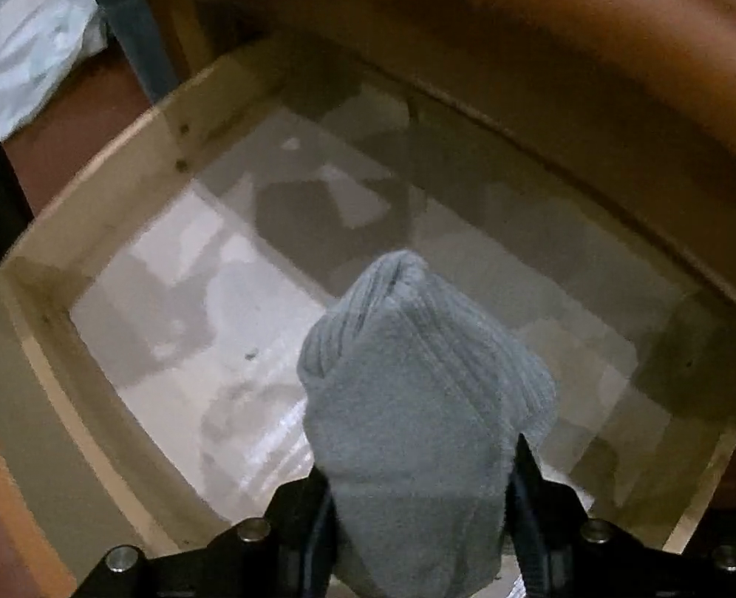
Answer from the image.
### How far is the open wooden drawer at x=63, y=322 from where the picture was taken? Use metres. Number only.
0.253

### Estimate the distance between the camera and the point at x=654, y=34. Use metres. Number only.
0.048

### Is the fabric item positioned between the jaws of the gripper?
Yes, it is between the jaws.

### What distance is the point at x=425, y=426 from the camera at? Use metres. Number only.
0.090

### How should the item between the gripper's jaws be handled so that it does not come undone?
Grip it gently but securely, keeping its folds together.

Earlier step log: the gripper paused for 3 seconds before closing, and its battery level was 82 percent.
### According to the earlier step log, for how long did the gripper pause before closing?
3 seconds.

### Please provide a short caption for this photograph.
A gripper holds a folded grey fabric item over an open wooden drawer.

